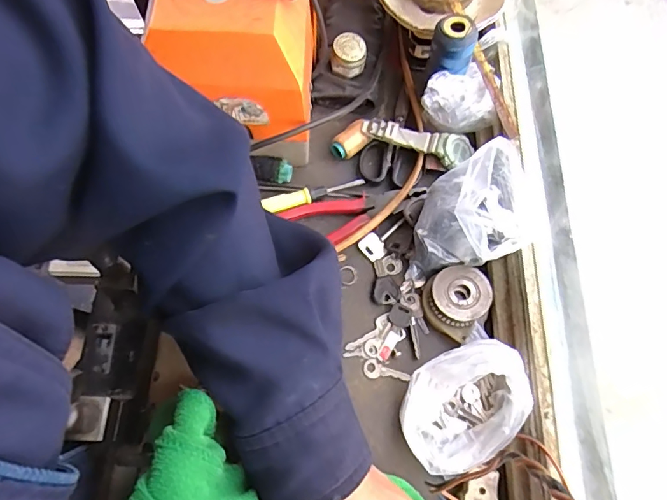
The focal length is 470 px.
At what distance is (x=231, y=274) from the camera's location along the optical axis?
249 millimetres

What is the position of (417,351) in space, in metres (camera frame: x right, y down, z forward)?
(0.081, 0.097, 0.454)

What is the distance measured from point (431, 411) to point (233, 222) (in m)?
0.274

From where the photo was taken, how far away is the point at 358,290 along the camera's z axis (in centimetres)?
47.9

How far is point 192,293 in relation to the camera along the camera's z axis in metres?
0.246

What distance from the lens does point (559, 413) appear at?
37.9cm

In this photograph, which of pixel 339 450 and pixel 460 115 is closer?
pixel 339 450

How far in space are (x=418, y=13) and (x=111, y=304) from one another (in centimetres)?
43.1

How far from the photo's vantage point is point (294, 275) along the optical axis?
9.95 inches

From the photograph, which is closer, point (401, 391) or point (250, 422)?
point (250, 422)

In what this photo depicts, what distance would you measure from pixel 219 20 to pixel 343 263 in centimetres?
24.9

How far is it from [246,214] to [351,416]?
0.423 feet

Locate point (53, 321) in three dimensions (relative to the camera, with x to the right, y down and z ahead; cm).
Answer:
(-11.9, 3.0, 20.2)

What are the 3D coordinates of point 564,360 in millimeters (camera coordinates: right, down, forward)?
(191, 91, 392)

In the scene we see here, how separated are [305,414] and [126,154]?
0.154 m

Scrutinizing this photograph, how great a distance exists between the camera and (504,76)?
490mm

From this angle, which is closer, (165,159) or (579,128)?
(165,159)

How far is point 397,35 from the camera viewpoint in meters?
0.570

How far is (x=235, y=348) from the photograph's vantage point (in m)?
0.243

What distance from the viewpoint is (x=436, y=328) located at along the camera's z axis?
461mm

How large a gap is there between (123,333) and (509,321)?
1.082ft

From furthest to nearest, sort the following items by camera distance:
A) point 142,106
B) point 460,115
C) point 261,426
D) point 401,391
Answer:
point 460,115 → point 401,391 → point 261,426 → point 142,106

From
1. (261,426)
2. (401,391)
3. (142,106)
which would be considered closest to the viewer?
(142,106)
